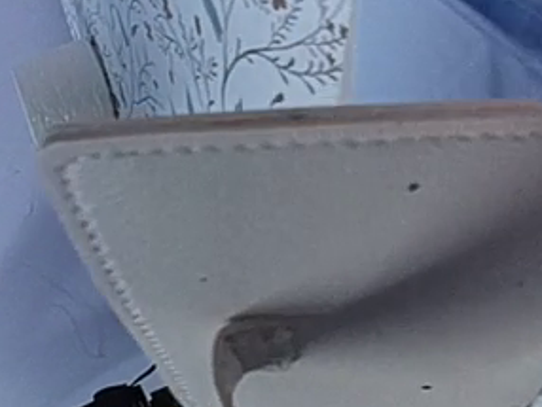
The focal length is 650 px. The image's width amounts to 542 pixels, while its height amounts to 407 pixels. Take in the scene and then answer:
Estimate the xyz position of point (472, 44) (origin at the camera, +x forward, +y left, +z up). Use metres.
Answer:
(0.092, -0.031, 0.024)

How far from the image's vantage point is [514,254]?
3.17 inches

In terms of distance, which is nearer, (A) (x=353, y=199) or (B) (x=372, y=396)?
(A) (x=353, y=199)

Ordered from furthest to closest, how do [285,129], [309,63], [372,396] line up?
1. [309,63]
2. [372,396]
3. [285,129]

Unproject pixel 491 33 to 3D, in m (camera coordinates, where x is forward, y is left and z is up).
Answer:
(0.088, -0.032, 0.025)

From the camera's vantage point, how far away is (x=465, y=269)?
83mm

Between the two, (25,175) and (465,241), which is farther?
(25,175)

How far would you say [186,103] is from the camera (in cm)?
33.4

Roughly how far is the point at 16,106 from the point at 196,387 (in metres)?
0.80

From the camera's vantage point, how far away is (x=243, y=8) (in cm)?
21.3

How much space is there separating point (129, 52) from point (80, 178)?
387mm

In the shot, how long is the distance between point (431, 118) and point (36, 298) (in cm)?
87.4

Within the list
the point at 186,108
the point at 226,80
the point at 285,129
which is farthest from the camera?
the point at 186,108

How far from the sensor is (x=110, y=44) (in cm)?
50.9

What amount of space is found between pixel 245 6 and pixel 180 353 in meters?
0.14

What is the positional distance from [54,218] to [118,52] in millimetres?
434

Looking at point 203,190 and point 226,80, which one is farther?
point 226,80

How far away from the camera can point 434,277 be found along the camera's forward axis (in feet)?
0.28

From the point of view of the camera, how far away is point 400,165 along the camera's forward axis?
0.220 feet

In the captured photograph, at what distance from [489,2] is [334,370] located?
0.07 meters

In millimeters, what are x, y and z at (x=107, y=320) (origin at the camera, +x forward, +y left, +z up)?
(890, 232, -168)

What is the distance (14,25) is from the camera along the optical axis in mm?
819

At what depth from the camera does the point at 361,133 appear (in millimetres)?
64
